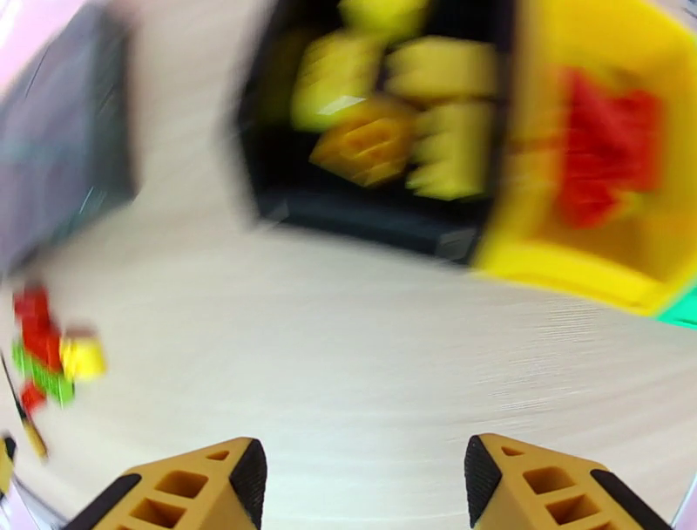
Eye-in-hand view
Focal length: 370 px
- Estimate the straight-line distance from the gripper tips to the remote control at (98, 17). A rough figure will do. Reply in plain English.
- I can't see the remote control here.
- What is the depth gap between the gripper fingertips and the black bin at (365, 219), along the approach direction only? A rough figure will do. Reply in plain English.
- Looks like 0.10 metres.
